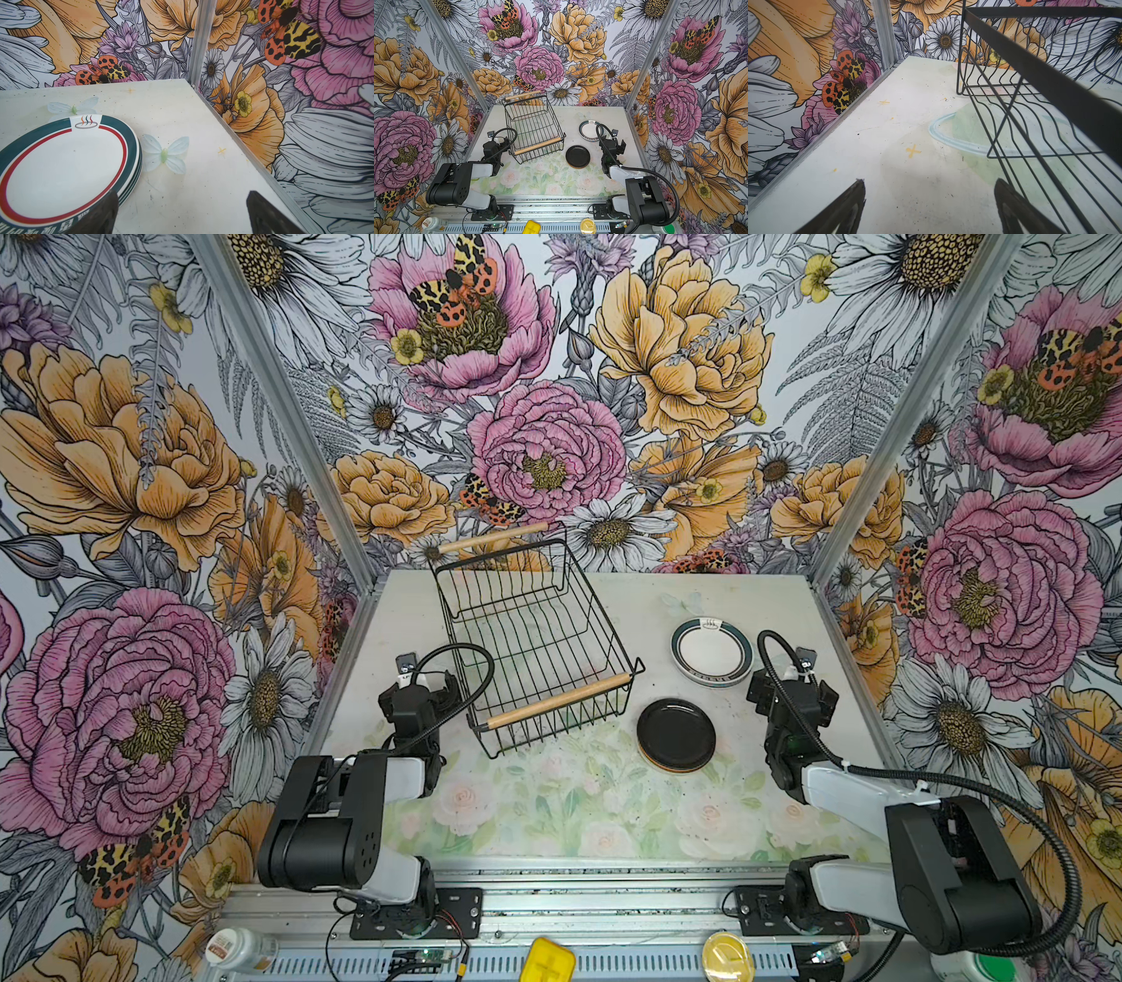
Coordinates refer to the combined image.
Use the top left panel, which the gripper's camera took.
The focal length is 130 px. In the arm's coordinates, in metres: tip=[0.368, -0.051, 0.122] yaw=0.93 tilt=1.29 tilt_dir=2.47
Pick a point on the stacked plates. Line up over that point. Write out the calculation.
Stacked plates: at (60, 172)
Spot straight below the gripper: (171, 233)
Offset right in the image: about -0.159 m
Offset up in the image: about 0.058 m
Image right, in the arm's axes = (cos(yaw), sin(yaw)) = (cos(0.93), sin(0.93)) = (0.598, 0.802)
Image up, in the arm's axes = (-sin(yaw), cos(yaw)) = (-0.802, 0.598)
Move = offset right * image right + offset up * image up = -0.159 * (0.598, 0.802) + 0.058 * (-0.802, 0.598) = (-0.142, -0.093) m
Goal = tip + move = (0.368, -0.051) + (-0.142, -0.093) = (0.226, -0.144) m
Distance to move = sqrt((-0.142)^2 + (-0.093)^2) = 0.170 m
Lined up before moving (within 0.02 m)? 0.170 >= 0.02, so no
